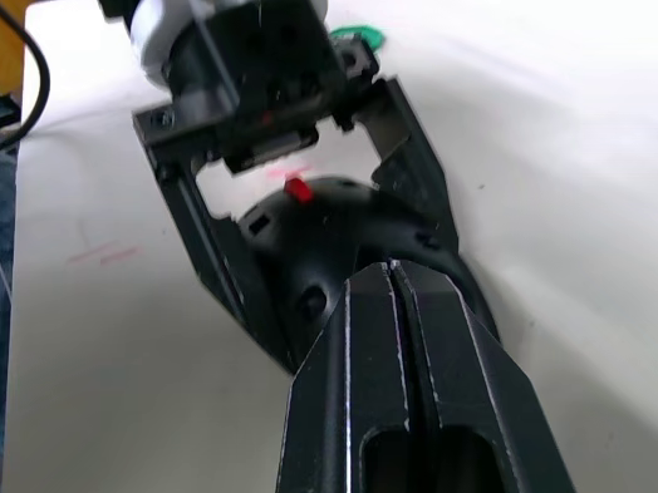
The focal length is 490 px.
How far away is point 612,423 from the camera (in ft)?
0.418

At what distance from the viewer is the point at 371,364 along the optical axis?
2.53 inches

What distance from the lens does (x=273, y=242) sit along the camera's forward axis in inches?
5.91

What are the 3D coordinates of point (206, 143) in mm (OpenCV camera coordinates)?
(-34, -29, 139)

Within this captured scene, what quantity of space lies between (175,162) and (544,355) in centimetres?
12.0

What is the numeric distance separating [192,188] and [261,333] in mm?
44

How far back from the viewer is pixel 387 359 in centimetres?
6.5

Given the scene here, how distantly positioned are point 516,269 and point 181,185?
0.114m

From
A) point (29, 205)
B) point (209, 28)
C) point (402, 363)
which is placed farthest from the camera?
point (29, 205)

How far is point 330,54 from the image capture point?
145 millimetres

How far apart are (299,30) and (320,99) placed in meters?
0.020

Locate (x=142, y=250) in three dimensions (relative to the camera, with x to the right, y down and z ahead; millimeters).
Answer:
(-79, 2, 211)

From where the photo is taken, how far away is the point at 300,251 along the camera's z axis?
0.469 ft

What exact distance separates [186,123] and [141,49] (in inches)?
1.33

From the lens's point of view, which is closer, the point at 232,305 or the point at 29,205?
the point at 232,305

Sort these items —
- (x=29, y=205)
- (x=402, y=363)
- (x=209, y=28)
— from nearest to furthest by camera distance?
(x=402, y=363)
(x=209, y=28)
(x=29, y=205)

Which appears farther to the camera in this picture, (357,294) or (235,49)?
(235,49)

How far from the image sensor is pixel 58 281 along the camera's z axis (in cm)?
20.4

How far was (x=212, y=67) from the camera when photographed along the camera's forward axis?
0.136 m

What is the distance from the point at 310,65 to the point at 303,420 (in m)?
0.110

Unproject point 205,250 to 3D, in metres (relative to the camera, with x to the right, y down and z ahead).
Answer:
(-0.034, 0.001, 0.137)

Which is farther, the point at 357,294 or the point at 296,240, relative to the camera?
the point at 296,240

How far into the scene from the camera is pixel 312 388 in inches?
2.52
